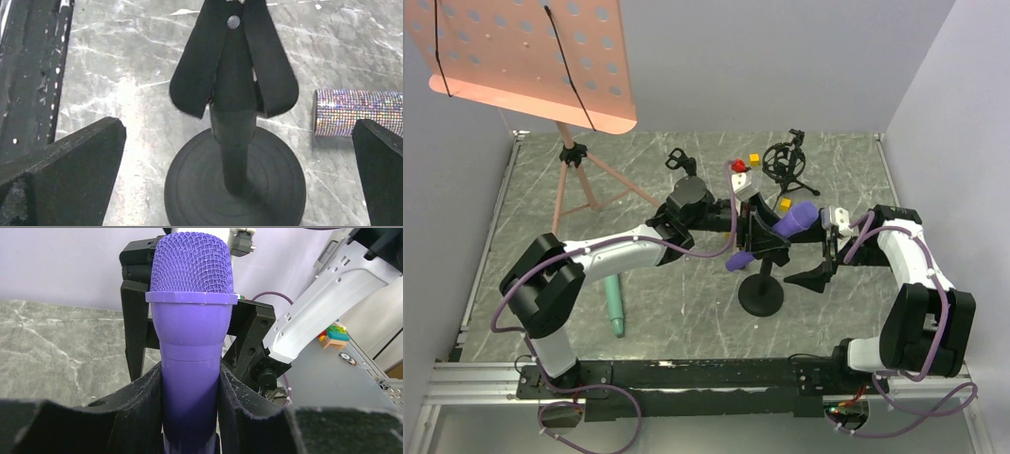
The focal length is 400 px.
| remaining stroke from the jaw tips to the black stand at 230,68 (cm) | 2 |
| TCP advance needed to reach the black rail at 27,43 (cm) | 20 |
| the black rail at 27,43 left/right of gripper | left |
